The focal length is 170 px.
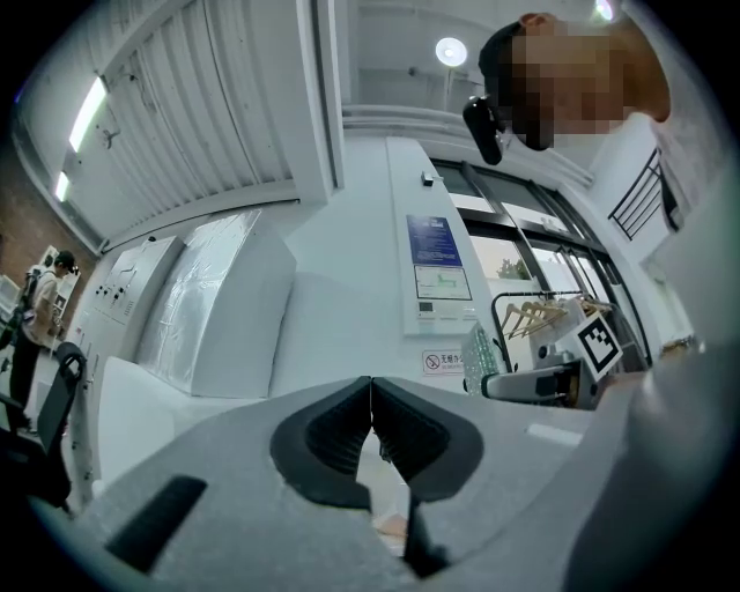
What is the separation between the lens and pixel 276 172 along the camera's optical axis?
48.48 inches

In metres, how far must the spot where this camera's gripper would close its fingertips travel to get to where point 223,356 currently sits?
0.532

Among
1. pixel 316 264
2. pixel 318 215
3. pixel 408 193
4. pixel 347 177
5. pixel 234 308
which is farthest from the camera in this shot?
pixel 347 177

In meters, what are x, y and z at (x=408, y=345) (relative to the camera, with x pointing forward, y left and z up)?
(0.761, -0.172, -0.233)

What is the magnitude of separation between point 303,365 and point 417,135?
12.425ft

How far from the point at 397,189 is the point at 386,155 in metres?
0.962

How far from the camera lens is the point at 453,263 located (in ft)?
3.115

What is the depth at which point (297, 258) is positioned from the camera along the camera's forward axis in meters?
1.000

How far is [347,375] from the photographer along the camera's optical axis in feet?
2.268

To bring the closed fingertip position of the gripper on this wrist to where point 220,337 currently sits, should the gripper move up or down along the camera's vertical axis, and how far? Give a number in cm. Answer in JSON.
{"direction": "down", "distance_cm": 6.9}

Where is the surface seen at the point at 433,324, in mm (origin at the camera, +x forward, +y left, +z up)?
(763, -284, -140)

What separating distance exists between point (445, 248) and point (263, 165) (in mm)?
1606

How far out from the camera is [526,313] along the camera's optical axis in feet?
2.580

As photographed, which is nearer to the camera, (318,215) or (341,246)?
(341,246)

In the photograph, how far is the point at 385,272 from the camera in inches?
37.58

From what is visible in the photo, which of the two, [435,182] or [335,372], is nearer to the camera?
[335,372]

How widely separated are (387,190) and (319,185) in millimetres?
590

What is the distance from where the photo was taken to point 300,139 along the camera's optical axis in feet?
2.747

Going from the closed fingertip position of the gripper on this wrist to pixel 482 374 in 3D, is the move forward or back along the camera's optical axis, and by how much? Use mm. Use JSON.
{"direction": "forward", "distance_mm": 44}

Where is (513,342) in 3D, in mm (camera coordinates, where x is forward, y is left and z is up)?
(886, -890, -307)

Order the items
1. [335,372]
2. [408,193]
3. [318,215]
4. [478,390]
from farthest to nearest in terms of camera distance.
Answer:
1. [408,193]
2. [318,215]
3. [335,372]
4. [478,390]

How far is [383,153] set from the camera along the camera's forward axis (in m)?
1.914

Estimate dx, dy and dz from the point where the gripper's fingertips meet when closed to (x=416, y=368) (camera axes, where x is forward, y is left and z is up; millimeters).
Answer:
(599, -192, -271)

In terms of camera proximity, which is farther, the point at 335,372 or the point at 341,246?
the point at 341,246

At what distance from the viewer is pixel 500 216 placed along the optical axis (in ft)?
5.420

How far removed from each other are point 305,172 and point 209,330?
1.173 metres

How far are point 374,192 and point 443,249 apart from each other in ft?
2.663
